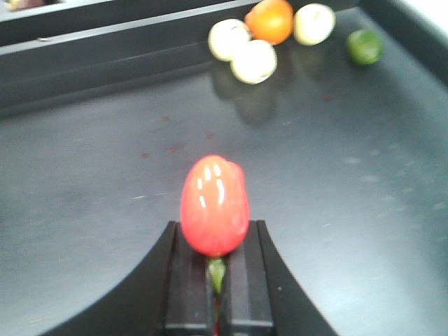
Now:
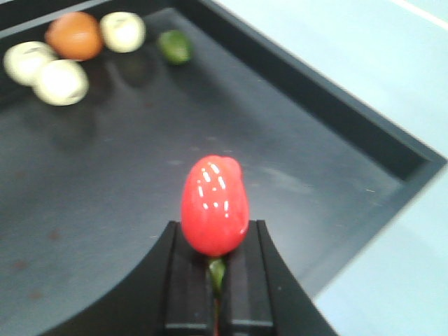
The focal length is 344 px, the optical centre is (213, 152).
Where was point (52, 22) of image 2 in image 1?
[256, 4]
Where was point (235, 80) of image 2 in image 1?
[423, 93]
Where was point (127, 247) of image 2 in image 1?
[300, 227]
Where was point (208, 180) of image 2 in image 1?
moved
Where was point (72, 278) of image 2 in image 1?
hidden
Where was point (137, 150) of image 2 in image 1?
[314, 139]
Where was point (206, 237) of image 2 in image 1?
moved
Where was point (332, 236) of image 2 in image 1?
out of view
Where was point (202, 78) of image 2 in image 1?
[386, 83]
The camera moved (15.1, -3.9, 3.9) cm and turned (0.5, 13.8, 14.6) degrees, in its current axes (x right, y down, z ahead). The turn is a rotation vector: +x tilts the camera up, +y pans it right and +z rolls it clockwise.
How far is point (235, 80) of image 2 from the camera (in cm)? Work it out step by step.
In image 1: (423, 93)
Lens distortion: small
Without the rotation = (423, 93) rotated by (-0.5, -13.8, -14.6) degrees = (304, 66)
Parallax in x = 304 - 235 = 69 px
Pixels from centre = 304 - 213 = 91 px
Depth = (focal length · move right - pixels from centre · move ahead) / parallax = (344 · 15.1 - 91 · 3.9) / 69 = (5194.4 - 354.9) / 69 = 4839.5 / 69 = 70.1 cm
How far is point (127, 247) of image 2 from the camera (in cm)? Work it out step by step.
In image 1: (300, 227)
Lens distortion: small
Without the rotation = (300, 227) rotated by (-0.5, -13.8, -14.6) degrees = (232, 214)
Parallax in x = 232 - 127 = 105 px
Pixels from centre = 232 - 213 = 19 px
Depth = (focal length · move right - pixels from centre · move ahead) / parallax = (344 · 15.1 - 19 · 3.9) / 105 = (5194.4 - 74.1) / 105 = 5120.3 / 105 = 48.8 cm
